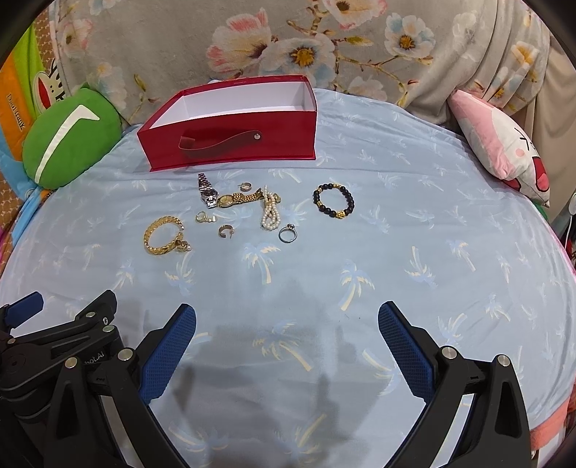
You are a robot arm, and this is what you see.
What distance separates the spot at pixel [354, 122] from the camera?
Somewhere near 49.8 cm.
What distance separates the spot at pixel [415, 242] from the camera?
Somewhere near 25.4 cm.
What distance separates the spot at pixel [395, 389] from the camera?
Somewhere near 14.3 cm.
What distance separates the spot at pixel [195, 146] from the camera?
Somewhere near 35.1 cm.
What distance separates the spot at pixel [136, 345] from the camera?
Somewhere near 16.4 cm.
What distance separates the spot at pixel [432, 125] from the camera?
Somewhere near 52.0 cm.
